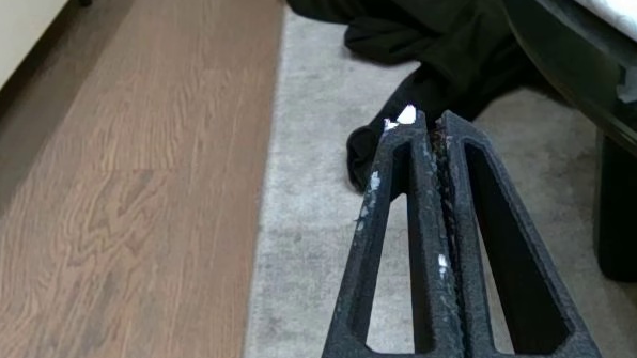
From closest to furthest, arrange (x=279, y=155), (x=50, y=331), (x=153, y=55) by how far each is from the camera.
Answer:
(x=50, y=331), (x=279, y=155), (x=153, y=55)

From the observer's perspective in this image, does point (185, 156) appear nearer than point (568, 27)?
No

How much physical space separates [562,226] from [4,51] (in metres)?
0.882

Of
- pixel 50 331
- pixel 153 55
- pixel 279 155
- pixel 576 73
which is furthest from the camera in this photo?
pixel 153 55

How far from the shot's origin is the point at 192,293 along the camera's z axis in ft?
3.009

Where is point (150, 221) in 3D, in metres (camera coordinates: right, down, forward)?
(-0.239, 0.060, 1.026)

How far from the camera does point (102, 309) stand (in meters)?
0.913

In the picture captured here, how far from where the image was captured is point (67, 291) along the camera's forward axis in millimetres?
943

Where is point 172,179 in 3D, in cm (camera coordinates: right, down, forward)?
(-22.0, -0.2, 109.0)

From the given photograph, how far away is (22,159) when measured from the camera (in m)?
1.151

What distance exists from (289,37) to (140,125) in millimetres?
367

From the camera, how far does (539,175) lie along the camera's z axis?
100.0 centimetres

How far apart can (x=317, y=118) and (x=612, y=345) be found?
23.58 inches

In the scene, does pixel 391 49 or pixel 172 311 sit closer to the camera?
pixel 172 311

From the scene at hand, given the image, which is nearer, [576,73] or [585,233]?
[576,73]

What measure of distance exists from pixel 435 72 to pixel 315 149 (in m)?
0.233

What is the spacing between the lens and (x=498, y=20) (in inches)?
45.71

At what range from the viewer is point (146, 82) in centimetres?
130.6

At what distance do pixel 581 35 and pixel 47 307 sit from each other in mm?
739

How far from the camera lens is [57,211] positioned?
3.468ft

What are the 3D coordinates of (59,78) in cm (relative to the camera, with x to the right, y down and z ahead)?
(-48.2, -19.2, 133.5)

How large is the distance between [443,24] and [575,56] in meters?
0.708

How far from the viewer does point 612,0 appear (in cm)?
54.2
